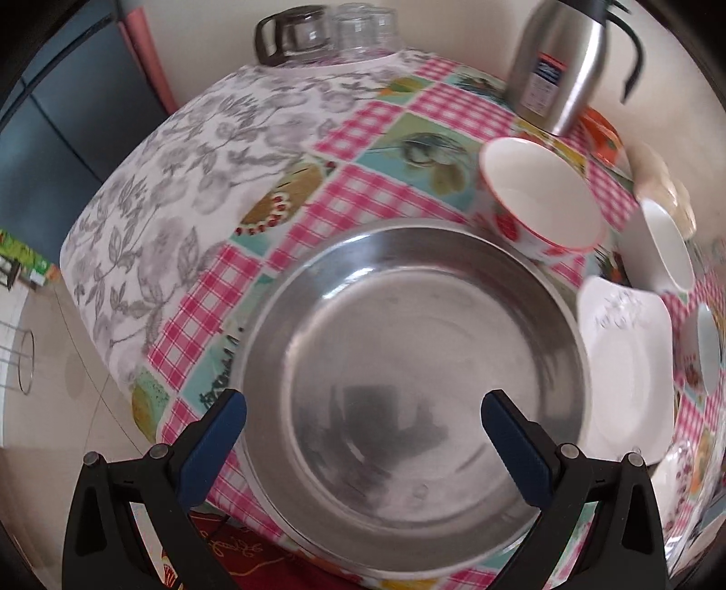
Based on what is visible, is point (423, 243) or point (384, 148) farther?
point (384, 148)

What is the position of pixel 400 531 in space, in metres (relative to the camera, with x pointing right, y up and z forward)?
(0.026, -0.146, 0.142)

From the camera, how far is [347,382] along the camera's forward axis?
0.18 metres

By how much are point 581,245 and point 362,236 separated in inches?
6.57

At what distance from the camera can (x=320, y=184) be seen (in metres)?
0.23

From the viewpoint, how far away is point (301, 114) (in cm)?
27.1

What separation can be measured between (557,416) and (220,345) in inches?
9.93

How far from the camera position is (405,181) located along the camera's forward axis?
0.23 meters

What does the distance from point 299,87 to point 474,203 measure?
0.997ft

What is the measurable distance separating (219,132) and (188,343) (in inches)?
10.77

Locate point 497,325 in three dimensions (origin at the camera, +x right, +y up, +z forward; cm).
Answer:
(9.9, -1.0, 18.8)

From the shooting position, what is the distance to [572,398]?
147mm

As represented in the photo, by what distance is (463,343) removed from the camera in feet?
0.61

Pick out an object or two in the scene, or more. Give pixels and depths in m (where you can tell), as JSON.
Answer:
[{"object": "strawberry bowl", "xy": [544, 199], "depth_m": 0.206}, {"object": "steel thermos jug", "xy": [558, 68]}, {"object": "round steel plate", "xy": [418, 363], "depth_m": 0.182}]

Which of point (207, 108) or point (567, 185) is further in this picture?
point (207, 108)

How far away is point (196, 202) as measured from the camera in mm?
233

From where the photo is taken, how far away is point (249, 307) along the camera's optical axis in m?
0.20

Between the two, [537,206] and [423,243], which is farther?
[537,206]
